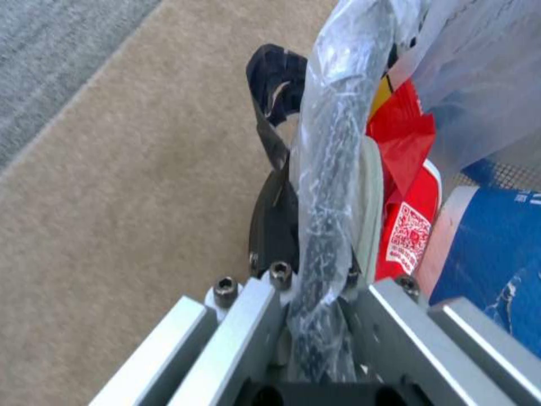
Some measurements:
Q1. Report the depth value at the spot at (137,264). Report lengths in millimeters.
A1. 334 millimeters.

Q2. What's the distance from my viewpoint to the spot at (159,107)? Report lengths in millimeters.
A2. 410 millimeters.

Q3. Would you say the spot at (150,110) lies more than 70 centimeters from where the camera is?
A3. No.

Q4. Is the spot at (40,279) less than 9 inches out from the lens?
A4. No.

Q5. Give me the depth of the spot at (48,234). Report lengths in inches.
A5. 12.6 inches.

